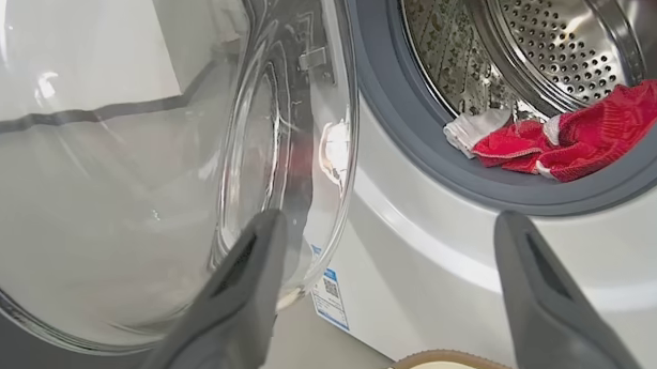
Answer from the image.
**For point (464, 290) and point (619, 180), which is farther from the camera?**
point (464, 290)

**Guess how far point (590, 71) is from the lens. Use centimeters. Just the number.**
66.4

**14 centimeters: is point (55, 304) farther than that from the camera? True or false?**
True

**Report the depth value at point (622, 169). Use centimeters. Just the number.**
36.0

**distance camera point (540, 135)
Use centimeters. Just the number.**
48.6

**i need the depth for point (641, 91)
Use centimeters. Just the number.**
40.8

